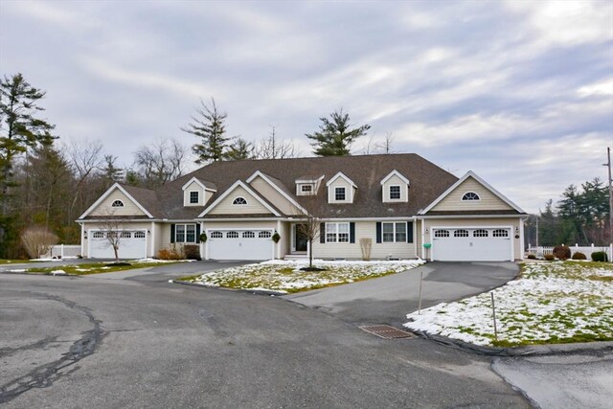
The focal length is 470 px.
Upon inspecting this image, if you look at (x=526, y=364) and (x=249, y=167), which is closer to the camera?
(x=526, y=364)

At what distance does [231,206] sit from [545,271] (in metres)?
17.5

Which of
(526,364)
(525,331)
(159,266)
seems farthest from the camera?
(159,266)

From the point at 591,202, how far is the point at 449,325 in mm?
65247

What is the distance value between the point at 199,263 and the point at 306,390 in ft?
71.1

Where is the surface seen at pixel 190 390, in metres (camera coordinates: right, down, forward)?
(-1.38, 2.21, 5.60)

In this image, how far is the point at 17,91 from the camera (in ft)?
133

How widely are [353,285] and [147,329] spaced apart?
9211 millimetres

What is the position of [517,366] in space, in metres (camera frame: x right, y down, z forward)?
(3.17, 2.43, 7.09)

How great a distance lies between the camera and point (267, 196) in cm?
3030

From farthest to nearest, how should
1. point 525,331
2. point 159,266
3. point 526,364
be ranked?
point 159,266 > point 525,331 > point 526,364

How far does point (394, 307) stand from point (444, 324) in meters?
2.65

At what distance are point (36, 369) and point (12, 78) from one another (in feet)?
140

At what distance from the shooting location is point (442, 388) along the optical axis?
5883mm

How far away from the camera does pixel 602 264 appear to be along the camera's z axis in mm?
24422

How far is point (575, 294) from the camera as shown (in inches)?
533

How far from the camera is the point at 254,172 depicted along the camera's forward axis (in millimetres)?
32719

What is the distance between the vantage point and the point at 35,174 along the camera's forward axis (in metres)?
42.1

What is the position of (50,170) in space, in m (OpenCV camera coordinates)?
(-22.43, -2.94, 41.28)

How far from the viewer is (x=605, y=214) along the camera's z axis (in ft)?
206

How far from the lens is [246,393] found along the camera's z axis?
18.1 feet

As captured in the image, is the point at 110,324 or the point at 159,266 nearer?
the point at 110,324

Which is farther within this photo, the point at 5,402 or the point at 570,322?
the point at 570,322
